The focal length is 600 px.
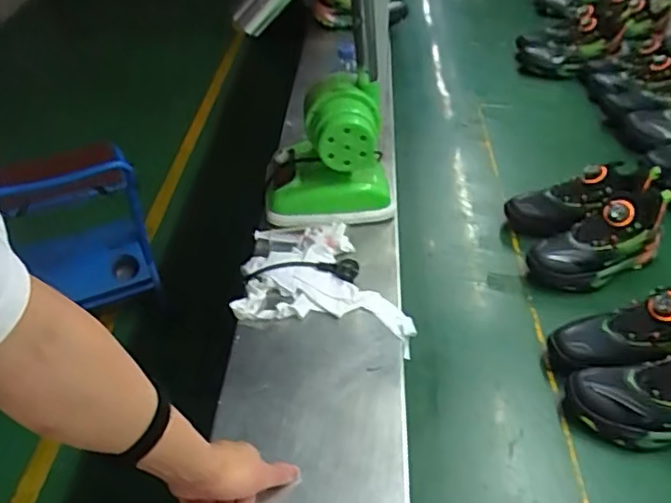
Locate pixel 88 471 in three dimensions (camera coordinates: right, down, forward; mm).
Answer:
(-395, 352, 958)

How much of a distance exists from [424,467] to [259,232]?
0.41m

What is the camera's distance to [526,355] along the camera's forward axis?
2.655 ft

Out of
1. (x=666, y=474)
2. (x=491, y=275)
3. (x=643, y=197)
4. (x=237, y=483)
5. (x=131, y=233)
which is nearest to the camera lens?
(x=237, y=483)

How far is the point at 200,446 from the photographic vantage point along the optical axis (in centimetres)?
57.6

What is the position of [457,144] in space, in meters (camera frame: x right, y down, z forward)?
(0.225, -0.197, 1.106)

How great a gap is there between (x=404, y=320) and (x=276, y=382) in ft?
0.64

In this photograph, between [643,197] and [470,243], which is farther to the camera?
[470,243]

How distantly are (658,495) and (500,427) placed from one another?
180 mm

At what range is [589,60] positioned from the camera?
979mm

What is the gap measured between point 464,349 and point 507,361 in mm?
64

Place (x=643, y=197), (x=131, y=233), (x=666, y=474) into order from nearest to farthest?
1. (x=666, y=474)
2. (x=643, y=197)
3. (x=131, y=233)

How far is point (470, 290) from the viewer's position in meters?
0.90

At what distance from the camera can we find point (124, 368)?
0.49 m

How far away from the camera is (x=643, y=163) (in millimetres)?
899

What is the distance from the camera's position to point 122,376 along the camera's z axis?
0.49 m

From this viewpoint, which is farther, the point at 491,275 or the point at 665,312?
the point at 491,275

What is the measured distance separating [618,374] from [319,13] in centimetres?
78.2

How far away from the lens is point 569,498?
26.41 inches

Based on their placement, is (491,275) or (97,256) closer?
(491,275)

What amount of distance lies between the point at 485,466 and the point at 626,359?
224mm

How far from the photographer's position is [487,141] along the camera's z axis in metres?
1.09

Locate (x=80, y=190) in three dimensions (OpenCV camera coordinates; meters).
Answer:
(-0.563, -0.136, 1.323)
